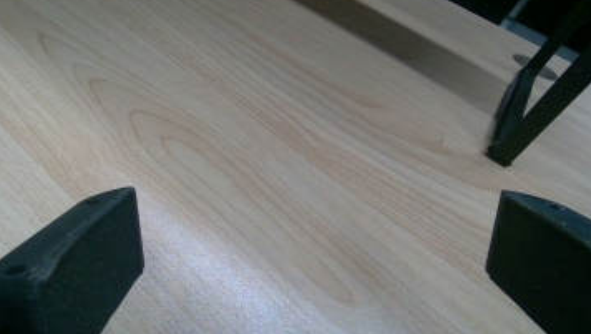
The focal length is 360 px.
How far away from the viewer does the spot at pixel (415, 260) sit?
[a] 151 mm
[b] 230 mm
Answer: b
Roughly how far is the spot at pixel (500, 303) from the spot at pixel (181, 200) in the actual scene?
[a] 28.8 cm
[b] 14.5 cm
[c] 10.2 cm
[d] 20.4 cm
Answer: d
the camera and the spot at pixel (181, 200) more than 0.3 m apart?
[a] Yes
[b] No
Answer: b
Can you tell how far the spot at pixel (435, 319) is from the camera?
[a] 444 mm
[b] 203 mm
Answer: b
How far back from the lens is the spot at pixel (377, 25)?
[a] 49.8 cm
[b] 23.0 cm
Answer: a
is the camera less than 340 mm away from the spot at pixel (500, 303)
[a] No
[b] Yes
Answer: b
